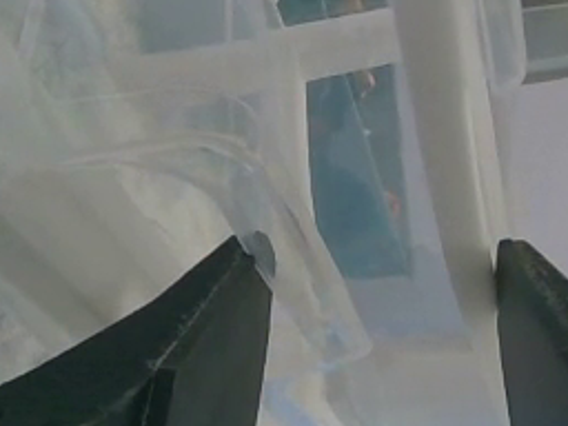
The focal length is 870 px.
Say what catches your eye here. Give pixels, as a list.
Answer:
- white bar [451, 169]

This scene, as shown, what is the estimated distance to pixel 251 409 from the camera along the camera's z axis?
0.133m

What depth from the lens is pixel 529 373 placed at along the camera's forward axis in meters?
0.113

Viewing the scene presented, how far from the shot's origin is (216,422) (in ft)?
0.355

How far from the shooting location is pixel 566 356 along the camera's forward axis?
0.301ft

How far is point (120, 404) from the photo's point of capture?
0.081 metres

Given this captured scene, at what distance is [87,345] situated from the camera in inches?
3.94

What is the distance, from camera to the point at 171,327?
10.4 cm
